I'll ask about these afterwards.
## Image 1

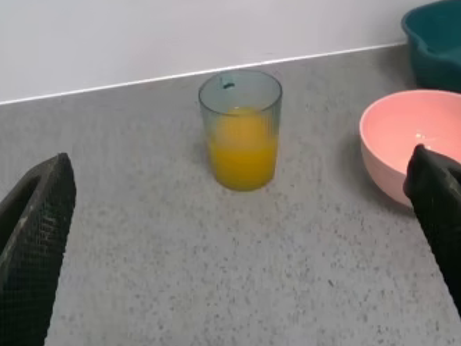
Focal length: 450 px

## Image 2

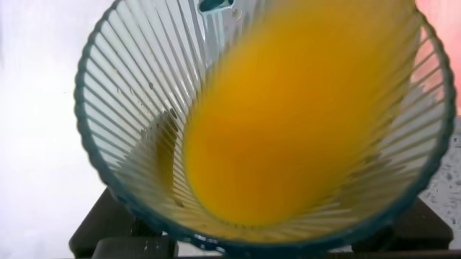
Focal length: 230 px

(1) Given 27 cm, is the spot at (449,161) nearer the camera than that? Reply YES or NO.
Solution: YES
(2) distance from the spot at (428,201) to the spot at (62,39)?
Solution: I get 40.7 cm.
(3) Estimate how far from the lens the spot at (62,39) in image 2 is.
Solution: The spot at (62,39) in image 2 sits about 28.4 cm away.
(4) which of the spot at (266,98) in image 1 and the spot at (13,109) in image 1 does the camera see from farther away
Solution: The spot at (13,109) in image 1, I'd say.
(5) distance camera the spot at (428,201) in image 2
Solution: Roughly 17.4 cm.
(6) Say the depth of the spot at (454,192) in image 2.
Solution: 16.4 cm from the camera.
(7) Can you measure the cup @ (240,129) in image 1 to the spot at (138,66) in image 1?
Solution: About 30.8 cm, straight-line.
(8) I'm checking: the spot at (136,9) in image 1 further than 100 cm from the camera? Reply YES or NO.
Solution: NO
